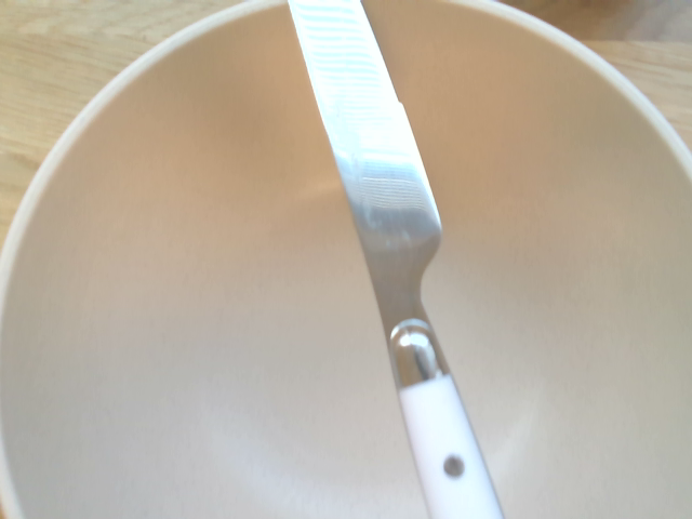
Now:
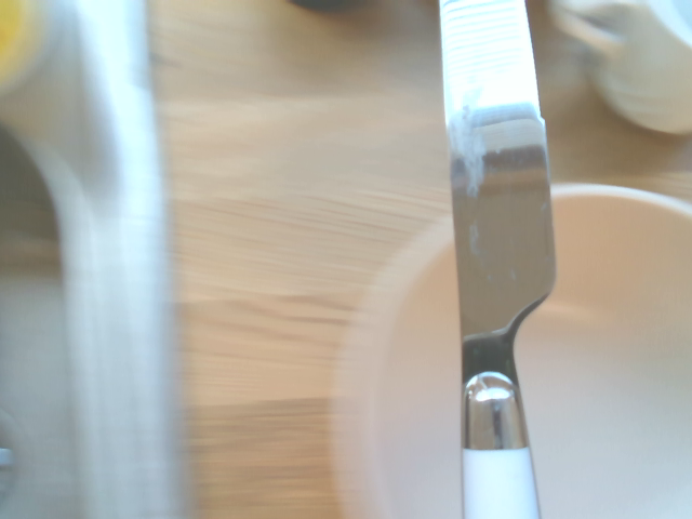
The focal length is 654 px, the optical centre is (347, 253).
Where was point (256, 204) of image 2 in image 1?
[30, 35]
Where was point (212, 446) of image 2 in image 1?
out of view
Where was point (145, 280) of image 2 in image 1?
out of view
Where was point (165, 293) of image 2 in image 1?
out of view
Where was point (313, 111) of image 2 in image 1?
out of view
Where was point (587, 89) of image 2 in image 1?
out of view
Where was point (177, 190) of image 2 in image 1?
out of view
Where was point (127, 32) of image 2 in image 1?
out of view
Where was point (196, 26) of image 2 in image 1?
out of view
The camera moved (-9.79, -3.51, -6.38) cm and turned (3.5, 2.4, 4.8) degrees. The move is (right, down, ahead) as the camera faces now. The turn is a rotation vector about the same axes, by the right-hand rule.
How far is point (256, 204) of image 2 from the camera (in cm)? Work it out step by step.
Same point in image 1: (30, 35)
Lens distortion: small
Without the rotation = (30, 35) rotated by (-3.5, -2.4, -4.8) degrees = (-14, 103)
Shift in x = -14 - 256 = -270 px
Pixels from centre = -14 - 347 = -361 px
Depth = (focal length × move right - pixels from centre × move ahead) / shift = (654 × (-9.79) - (-361) × (-6.38)) / (-270) = (-6402.66 - 2303.18) / (-270) = -8705.84 / (-270) = 32.2 cm
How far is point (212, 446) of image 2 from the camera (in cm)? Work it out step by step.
Same point in image 1: out of view, so can't triangulate
Depth ≈ 30.8 cm
